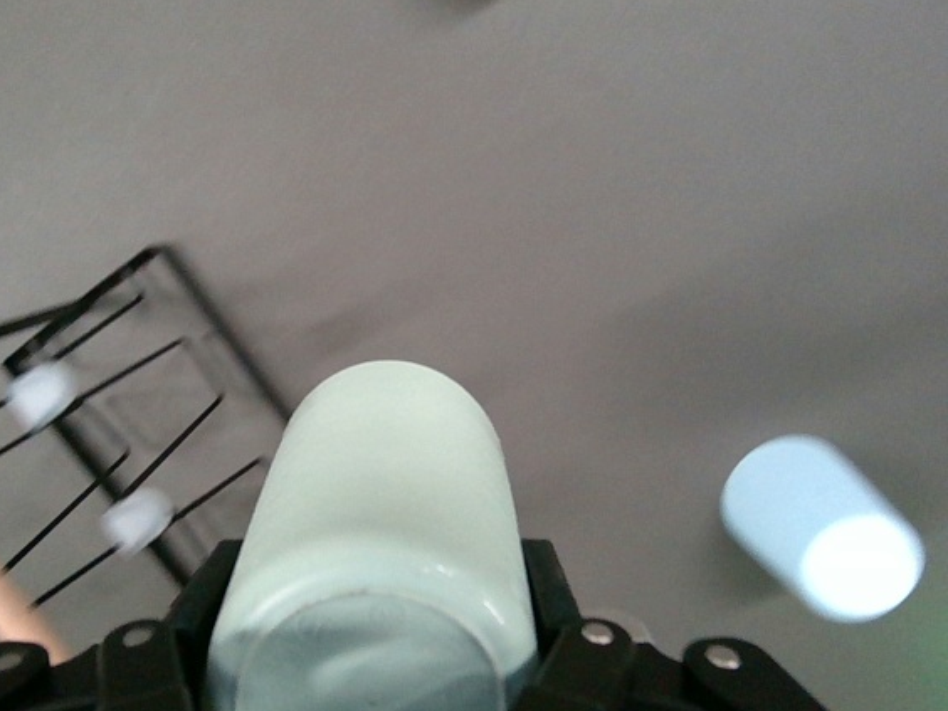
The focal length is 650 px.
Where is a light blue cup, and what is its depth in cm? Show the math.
Pixel: (821, 526)
Opposite edges: (775, 577), (870, 482)
Span in the image = √((870 − 775)² + (577 − 482)²) = 134 px
Real span ≈ 7.1 cm
Depth = focal length × real span ÷ span in the image = 650 × 7.1 ÷ 134 = 34.4 cm
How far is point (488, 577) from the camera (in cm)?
10.6
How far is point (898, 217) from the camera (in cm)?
35.8
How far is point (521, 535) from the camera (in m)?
0.417
